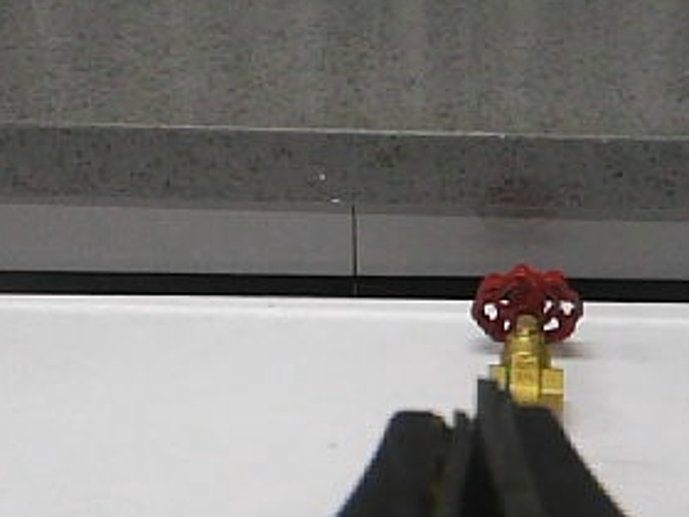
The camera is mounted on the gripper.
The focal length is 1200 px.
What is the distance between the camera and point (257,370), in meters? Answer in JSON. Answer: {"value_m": 0.568}
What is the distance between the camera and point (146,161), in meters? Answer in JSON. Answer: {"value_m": 0.589}
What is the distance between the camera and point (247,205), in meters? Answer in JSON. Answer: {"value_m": 0.598}
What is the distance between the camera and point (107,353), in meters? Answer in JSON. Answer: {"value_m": 0.585}
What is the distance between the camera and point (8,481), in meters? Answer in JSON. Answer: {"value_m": 0.510}
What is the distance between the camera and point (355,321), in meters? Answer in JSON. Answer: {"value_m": 0.598}
